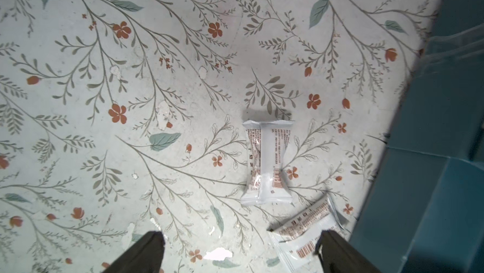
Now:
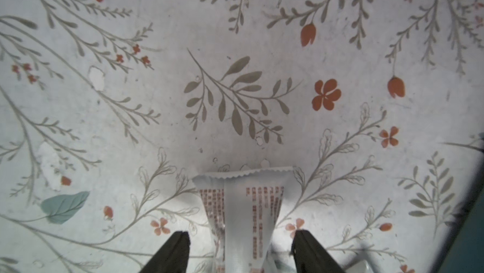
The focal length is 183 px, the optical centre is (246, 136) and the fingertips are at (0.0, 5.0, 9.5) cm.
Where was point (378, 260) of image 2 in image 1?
[334, 199]
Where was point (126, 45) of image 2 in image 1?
[222, 59]
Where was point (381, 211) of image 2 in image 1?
[337, 168]
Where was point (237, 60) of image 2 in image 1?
[274, 77]
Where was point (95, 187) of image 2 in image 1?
[185, 131]
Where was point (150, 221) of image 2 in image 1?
[212, 156]
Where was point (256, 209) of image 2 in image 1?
[277, 139]
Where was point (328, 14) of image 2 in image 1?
[317, 64]
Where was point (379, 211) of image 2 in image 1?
[335, 168]
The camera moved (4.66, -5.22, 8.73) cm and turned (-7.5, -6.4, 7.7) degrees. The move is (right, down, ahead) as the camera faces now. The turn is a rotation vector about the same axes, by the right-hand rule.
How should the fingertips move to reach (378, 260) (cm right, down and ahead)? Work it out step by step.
Match in image 1: (334, 199)
Lens distortion: small
Without the rotation = (334, 199) rotated by (7.5, 6.4, -7.7) degrees = (364, 162)
Parallax in y = 162 - 260 = -98 px
Pixels from centre = 162 - 136 = 26 px
Depth = (focal length × move down - pixels from centre × move ahead) / parallax = (183 × (-5.22) - 26 × 8.73) / (-98) = (-955.26 - 226.98) / (-98) = -1182.24 / (-98) = 12.1 cm
Right of the camera ≈ 8.8 cm
Down from the camera ≈ 7.7 cm
Offset = (right, down, depth) - fingertips = (8.8, 7.7, 12.1) - (0.0, 5.0, 9.5) = (8.8, 2.7, 2.6) cm
Between the fingers? no
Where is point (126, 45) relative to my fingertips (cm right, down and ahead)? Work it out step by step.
Match in image 1: (222, 59)
Lens distortion: small
Without the rotation = (222, 59) rotated by (7.5, 6.4, -7.7) degrees = (229, 33)
Parallax in x = 229 - 126 = 103 px
Pixels from centre = 229 - 246 = -17 px
Depth = (focal length × move right - pixels from centre × move ahead) / parallax = (183 × 4.66 - (-17) × 8.73) / 103 = (852.78 - (-148.41)) / 103 = 1001.19 / 103 = 9.7 cm
Right of the camera ≈ -6.3 cm
Down from the camera ≈ -4.5 cm
Offset = (right, down, depth) - fingertips = (-6.3, -4.5, 9.7) - (0.0, 5.0, 9.5) = (-6.3, -9.5, 0.2) cm
Between the fingers? no
